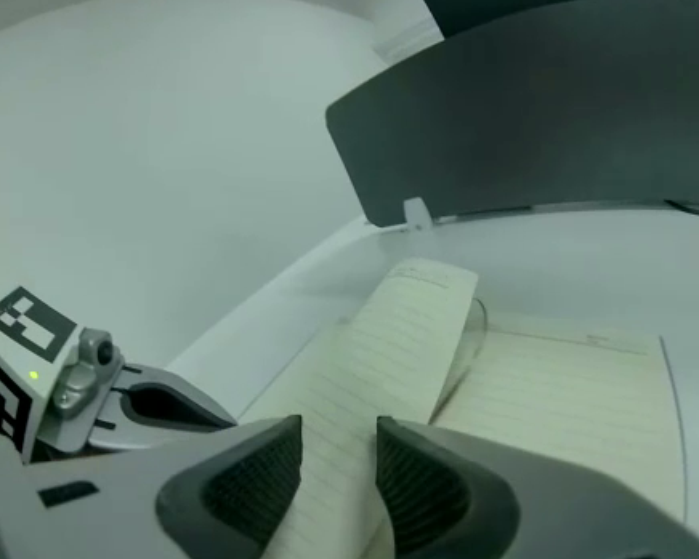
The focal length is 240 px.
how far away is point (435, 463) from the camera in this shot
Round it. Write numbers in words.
six centimetres
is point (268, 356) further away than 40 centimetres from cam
nope
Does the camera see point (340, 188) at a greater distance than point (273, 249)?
yep
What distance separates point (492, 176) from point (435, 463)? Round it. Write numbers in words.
thirty-five centimetres
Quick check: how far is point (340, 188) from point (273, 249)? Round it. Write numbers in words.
thirty-three centimetres
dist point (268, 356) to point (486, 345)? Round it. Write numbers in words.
twenty-two centimetres
